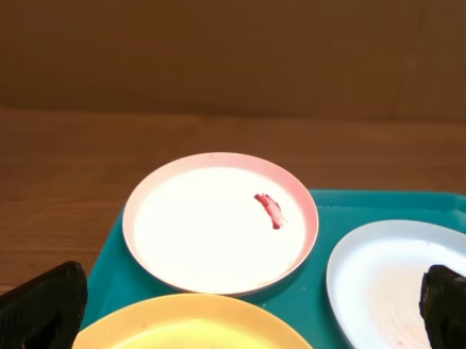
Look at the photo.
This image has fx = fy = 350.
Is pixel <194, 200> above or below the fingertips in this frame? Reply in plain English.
Pixel <194, 200> appears above the fingertips in the frame.
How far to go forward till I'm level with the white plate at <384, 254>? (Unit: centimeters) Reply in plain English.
Along where the gripper points, the separation between its tips and the white plate at <384, 254> is 18.1 cm.
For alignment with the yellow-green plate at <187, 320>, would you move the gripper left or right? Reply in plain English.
Aligning the TCP with the yellow-green plate at <187, 320> requires a shift to the left.
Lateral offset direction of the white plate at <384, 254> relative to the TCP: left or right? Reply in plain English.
Horizontally, the white plate at <384, 254> is offset from the gripper to the right.
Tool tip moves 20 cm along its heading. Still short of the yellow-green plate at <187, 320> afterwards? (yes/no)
No.
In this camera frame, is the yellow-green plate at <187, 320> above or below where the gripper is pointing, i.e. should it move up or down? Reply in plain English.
Aiming the end effector at the yellow-green plate at <187, 320> requires, in the camera image, a move down.
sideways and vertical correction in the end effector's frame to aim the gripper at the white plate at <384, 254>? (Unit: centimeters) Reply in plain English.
The alignment correction needed for the white plate at <384, 254> in the gripper's own frame is 12.2 cm right and 15.2 cm down.
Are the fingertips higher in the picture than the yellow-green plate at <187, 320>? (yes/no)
Yes.
